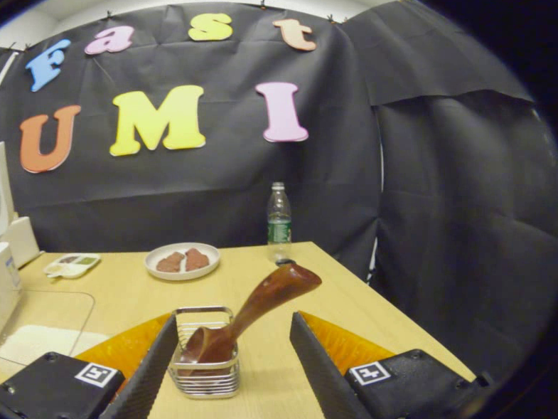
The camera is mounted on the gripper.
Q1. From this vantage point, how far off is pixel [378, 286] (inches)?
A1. 37.2 in

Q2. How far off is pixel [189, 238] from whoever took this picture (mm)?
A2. 721 mm

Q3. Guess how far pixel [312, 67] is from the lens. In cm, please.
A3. 79.5 cm

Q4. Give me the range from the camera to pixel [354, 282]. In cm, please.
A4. 46.7 cm

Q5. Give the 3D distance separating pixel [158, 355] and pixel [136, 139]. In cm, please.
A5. 80.2 cm

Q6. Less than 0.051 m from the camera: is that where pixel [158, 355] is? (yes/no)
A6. no

